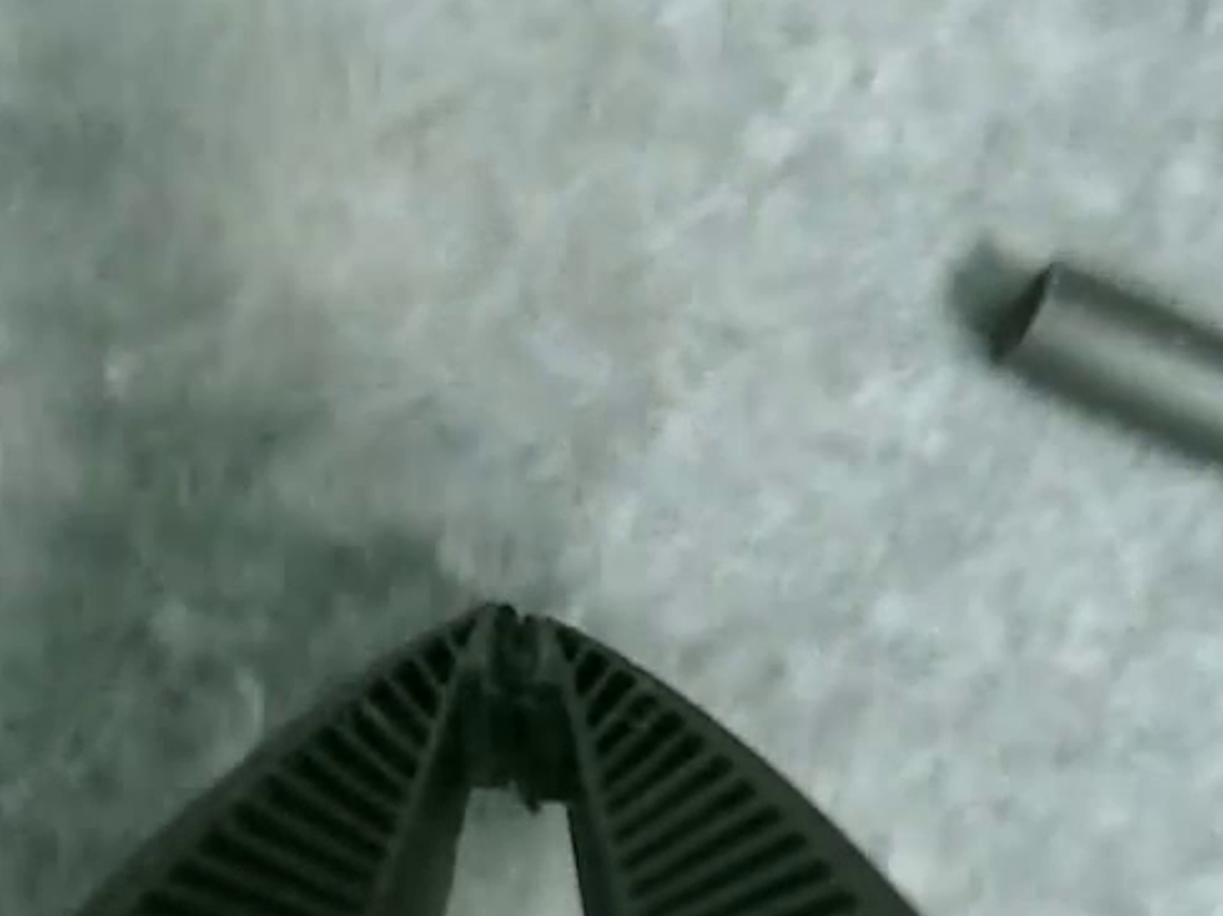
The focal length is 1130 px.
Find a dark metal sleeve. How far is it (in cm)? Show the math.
Location: (1088, 338)
Edge pixels: (1130, 421), (1179, 311)
Span in pixels = √((1179 − 1130)² + (421 − 311)²) = 120 px
Real span ≈ 1.5 cm
Depth = focal length × real span / span in pixels = 1130 × 1.5 / 120 = 14.1 cm
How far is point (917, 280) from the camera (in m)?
0.157
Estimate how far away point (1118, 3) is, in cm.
17.0
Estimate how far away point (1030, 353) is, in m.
0.145
